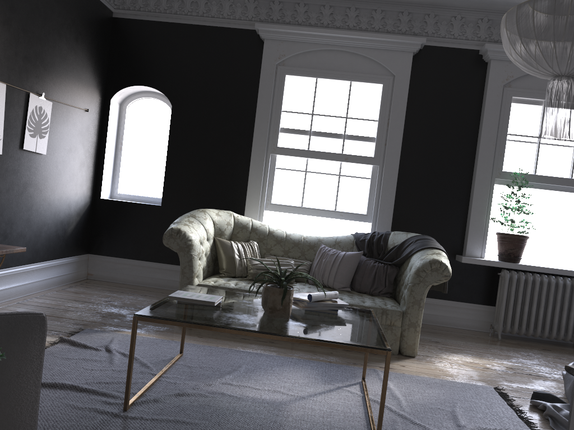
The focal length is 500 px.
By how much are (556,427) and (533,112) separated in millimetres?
4006

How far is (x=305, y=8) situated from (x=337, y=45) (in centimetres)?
65

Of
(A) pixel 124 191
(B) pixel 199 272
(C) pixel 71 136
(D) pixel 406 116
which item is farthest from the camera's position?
(A) pixel 124 191

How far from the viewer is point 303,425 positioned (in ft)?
9.52

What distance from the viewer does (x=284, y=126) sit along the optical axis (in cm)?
628

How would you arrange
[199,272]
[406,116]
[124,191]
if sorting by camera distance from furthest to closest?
1. [124,191]
2. [406,116]
3. [199,272]

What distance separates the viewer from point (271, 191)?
634 cm

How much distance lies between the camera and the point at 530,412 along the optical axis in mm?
3566

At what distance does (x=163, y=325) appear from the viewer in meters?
4.74

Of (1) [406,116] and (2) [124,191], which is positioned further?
(2) [124,191]

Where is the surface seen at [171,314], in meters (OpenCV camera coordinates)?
(-0.67, 0.52, 2.88)

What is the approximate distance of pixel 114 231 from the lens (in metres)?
6.59

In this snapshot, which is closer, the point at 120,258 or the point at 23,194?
the point at 23,194

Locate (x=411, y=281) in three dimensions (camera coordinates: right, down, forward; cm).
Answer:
(117, 53, 467)

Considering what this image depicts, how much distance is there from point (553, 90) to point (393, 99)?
322 centimetres

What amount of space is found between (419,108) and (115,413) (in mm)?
5000

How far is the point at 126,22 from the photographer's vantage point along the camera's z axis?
6493 millimetres

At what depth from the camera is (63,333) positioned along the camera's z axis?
13.5 feet

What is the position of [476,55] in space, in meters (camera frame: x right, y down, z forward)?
(2.34, -2.10, 6.14)

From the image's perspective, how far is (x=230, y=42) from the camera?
639cm

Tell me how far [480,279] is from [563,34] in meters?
3.98

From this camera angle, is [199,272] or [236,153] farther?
[236,153]

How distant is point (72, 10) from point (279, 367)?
453 centimetres
